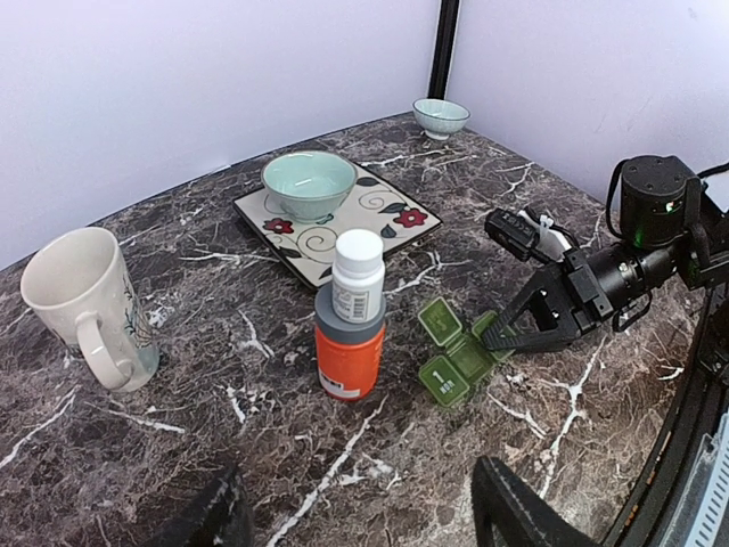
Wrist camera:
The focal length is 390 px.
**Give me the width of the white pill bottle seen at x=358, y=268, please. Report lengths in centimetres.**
3.1 cm

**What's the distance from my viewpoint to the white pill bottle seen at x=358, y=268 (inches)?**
9.0 in

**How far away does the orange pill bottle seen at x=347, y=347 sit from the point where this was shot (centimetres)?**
27.5 cm

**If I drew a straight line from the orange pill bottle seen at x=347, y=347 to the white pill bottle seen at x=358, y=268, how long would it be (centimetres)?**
7.2 cm

